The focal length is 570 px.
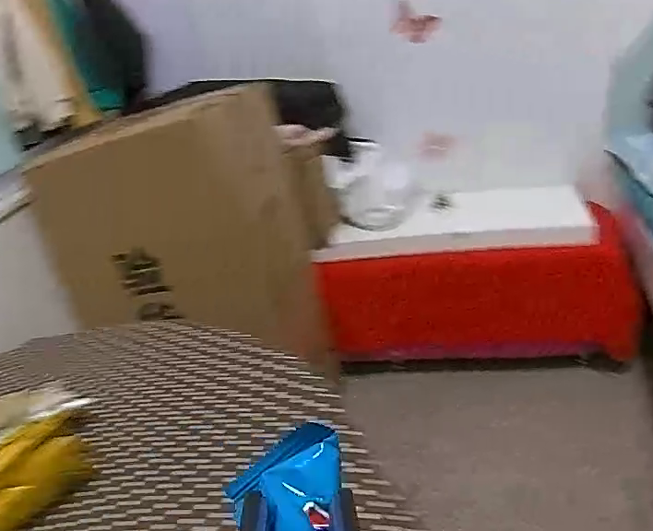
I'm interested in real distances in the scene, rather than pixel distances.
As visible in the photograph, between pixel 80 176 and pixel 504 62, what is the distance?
1077mm

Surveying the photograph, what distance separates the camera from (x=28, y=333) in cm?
105.2

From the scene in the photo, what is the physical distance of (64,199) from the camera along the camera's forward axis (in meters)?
1.039

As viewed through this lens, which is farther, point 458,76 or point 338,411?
point 458,76

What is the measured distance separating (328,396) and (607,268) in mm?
1077

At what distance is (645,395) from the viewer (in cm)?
122.4

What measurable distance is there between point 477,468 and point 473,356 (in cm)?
33.7

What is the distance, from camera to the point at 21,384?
0.467m

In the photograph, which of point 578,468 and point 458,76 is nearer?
point 578,468

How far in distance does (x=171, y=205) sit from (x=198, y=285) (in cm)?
17.0

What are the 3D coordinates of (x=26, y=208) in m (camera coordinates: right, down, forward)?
(-0.625, -0.141, 1.079)

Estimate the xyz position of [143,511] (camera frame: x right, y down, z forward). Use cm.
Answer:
(-10.6, 13.9, 29.3)

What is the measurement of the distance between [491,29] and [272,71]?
0.611 m

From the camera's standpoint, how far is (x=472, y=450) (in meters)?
1.209

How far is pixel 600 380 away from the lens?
131.8 centimetres

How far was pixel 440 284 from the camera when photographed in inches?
52.75

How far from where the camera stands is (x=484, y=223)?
1.354 metres

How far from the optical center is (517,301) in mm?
1309

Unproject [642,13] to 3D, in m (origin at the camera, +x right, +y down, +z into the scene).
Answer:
(0.822, -0.700, 1.227)

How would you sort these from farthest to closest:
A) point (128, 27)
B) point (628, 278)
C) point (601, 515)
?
point (128, 27) > point (628, 278) > point (601, 515)

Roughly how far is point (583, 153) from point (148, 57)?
123.7 cm

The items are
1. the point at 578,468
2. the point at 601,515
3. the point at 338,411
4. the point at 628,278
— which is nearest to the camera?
the point at 338,411
